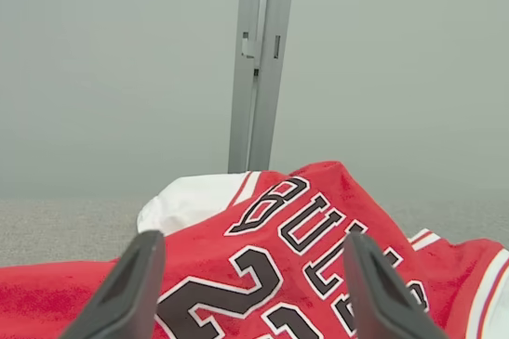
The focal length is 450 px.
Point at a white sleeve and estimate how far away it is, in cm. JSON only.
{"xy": [196, 196], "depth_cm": 37.4}
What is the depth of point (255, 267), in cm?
28.5
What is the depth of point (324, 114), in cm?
79.4
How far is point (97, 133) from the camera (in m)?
0.73
